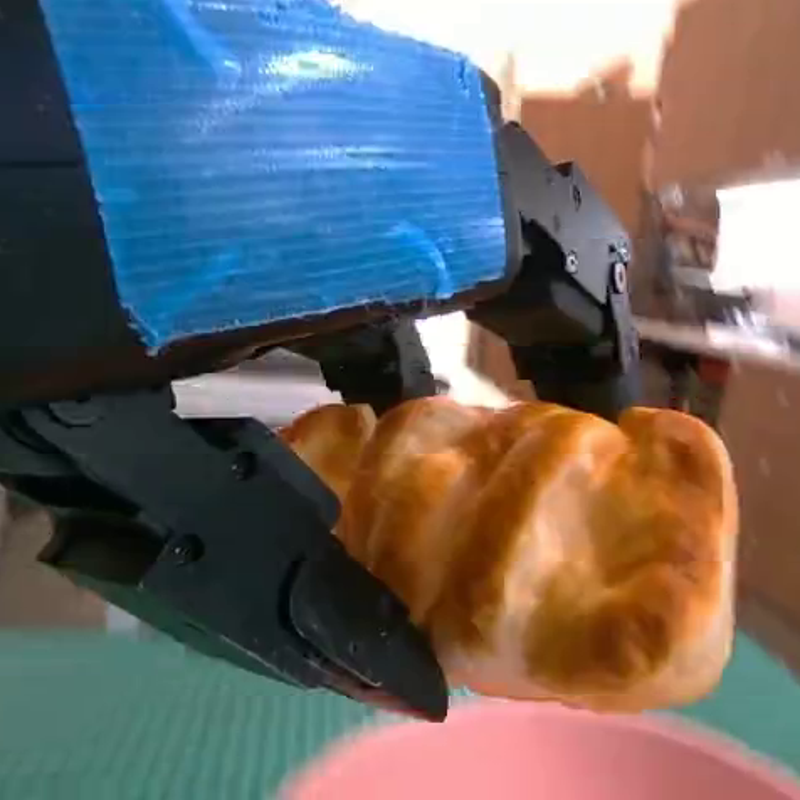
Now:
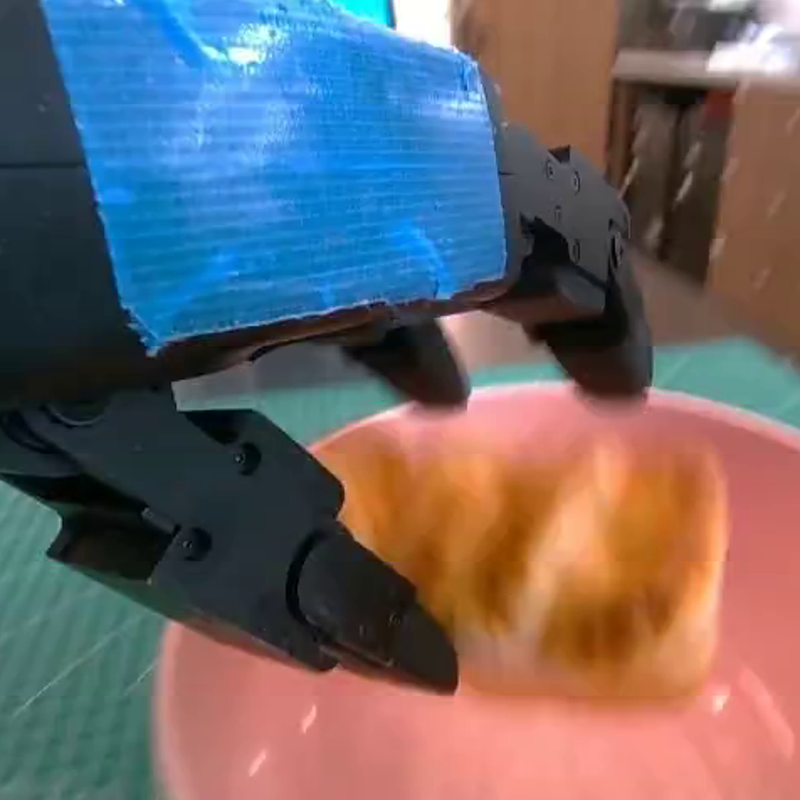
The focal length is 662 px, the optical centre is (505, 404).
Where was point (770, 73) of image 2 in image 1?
[764, 352]
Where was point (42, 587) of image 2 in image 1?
out of view
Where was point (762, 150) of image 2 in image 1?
[753, 418]
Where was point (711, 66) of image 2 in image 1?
[709, 339]
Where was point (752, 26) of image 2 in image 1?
[737, 312]
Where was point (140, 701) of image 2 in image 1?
out of view
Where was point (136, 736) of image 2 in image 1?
out of view
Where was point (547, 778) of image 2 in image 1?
out of view
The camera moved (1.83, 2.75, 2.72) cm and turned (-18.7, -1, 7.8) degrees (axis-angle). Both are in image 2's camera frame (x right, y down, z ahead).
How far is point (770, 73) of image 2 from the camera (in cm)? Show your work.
In image 1: (764, 352)
Lens distortion: small
Corrected for the turn = (764, 352) rotated by (18.7, 1, -7.8) degrees = (777, 79)
Parallax in x = 777 - 770 = 7 px, too small to triangulate
Depth by eye ≈ 218.6 cm
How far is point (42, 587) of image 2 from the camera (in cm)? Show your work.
In image 1: out of view, so can't triangulate
Depth by eye ≈ 27.9 cm
